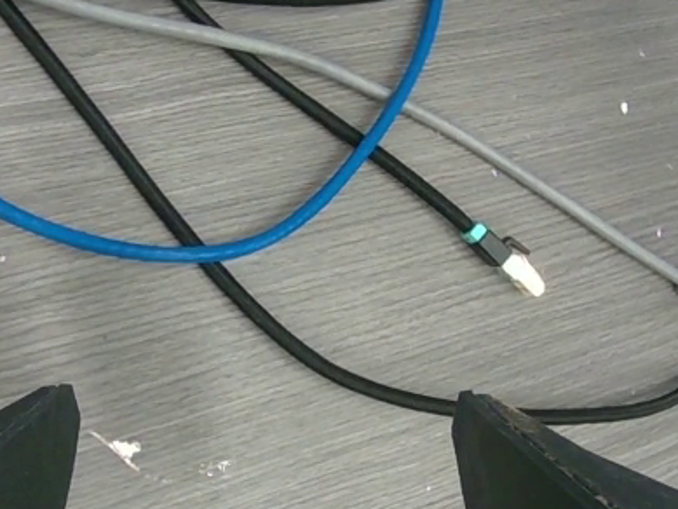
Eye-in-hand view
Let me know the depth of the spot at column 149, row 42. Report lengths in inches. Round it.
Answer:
~11in
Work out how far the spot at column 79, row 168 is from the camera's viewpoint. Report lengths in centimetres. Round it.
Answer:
~28cm
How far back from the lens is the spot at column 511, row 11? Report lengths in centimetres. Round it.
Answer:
~35cm
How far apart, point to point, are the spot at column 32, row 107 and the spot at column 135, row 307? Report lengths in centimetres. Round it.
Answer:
~8cm
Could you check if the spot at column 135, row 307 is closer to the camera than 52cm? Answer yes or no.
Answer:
yes
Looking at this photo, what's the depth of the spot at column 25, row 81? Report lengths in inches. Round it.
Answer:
~11in
